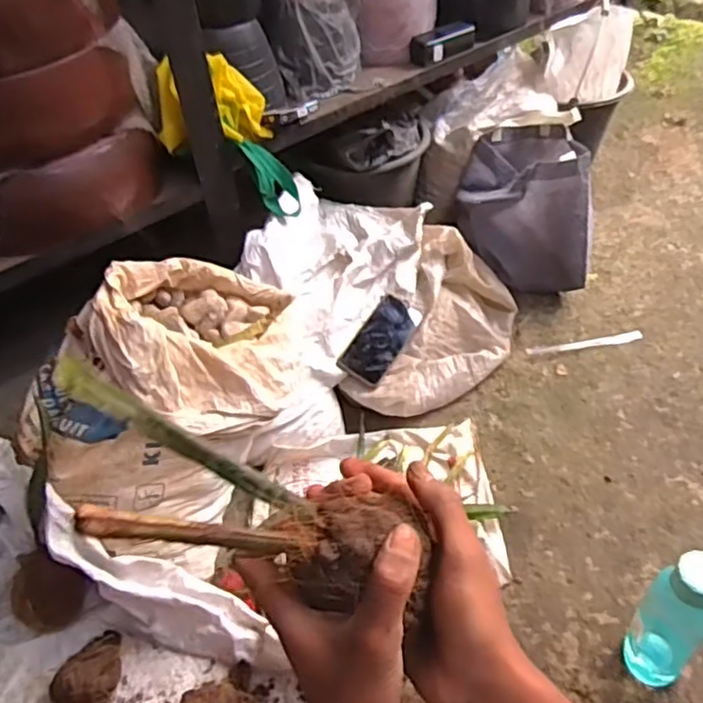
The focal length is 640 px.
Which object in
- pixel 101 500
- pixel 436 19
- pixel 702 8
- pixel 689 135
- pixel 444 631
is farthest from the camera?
pixel 702 8

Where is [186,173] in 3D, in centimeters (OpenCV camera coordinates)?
(-25.7, -27.8, 100.8)

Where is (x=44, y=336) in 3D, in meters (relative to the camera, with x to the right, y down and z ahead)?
(-0.593, -0.030, 1.268)

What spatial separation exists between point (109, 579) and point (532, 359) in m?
0.729

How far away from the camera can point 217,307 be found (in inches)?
37.63

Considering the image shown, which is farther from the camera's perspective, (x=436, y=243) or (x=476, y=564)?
(x=436, y=243)

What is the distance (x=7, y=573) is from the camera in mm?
833

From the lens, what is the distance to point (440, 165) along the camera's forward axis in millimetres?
1313

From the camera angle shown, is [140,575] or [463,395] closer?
[140,575]

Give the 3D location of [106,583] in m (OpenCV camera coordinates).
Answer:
(-0.284, 0.270, 0.765)

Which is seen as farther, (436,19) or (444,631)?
(436,19)

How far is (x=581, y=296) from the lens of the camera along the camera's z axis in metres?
1.205

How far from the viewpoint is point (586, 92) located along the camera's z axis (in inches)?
53.94

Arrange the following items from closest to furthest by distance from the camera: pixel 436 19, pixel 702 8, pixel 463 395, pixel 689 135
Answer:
pixel 463 395 < pixel 436 19 < pixel 689 135 < pixel 702 8

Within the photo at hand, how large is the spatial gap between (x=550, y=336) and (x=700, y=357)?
0.814 ft

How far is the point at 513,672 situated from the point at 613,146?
150.9 centimetres

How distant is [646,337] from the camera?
1.120m

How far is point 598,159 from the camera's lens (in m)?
1.521

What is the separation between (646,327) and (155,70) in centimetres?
91.6

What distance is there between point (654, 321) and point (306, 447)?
0.668m

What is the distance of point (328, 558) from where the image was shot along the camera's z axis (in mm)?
331

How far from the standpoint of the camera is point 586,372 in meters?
1.064

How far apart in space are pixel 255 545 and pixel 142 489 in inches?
20.27
